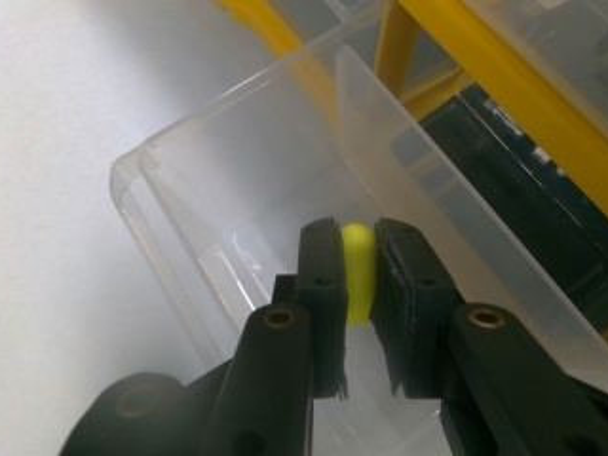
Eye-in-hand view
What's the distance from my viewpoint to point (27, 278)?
About 0.210 m.
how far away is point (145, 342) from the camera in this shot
About 0.196 m.
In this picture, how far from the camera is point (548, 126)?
About 0.091 m.
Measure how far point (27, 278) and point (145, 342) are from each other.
About 0.071 m.
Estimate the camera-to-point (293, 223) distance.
About 0.209 m.
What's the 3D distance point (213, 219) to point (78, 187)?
About 0.077 m.
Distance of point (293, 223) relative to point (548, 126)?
About 0.134 m.
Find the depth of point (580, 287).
About 0.185 m.
